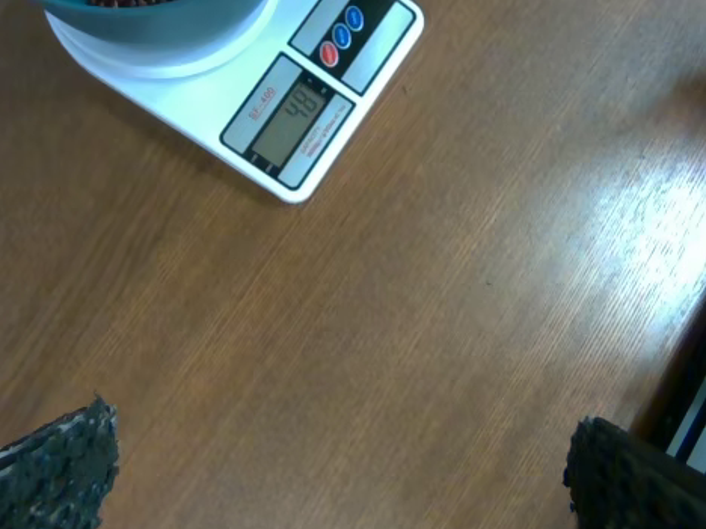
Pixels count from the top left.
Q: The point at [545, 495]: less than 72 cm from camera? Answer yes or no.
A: yes
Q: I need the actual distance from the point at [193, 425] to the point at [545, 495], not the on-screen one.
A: 21.7 cm
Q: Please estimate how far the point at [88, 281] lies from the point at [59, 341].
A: 3.9 cm
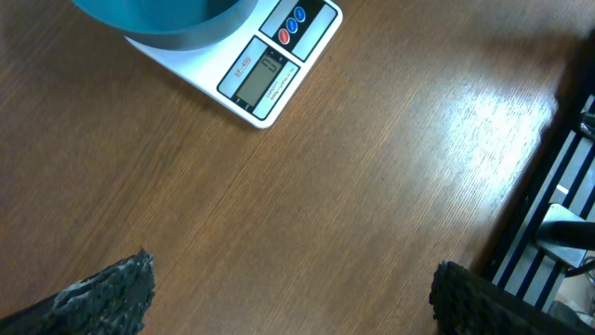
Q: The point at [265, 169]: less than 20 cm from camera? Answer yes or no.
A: no
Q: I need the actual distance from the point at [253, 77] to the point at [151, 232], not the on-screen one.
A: 18.0 cm
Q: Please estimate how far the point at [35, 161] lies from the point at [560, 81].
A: 56.1 cm
